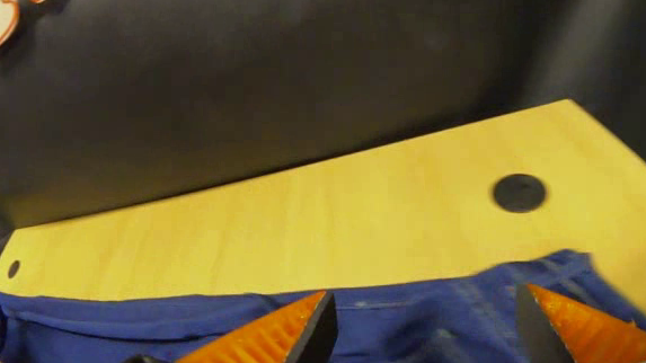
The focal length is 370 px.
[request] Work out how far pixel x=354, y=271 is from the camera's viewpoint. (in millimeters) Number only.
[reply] 299
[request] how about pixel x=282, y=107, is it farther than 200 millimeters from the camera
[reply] Yes
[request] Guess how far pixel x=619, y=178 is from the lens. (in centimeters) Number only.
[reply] 25
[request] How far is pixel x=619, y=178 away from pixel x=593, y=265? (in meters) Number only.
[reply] 0.11
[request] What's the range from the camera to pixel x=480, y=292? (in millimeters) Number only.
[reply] 231
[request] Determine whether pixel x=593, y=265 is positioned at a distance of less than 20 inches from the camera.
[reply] Yes
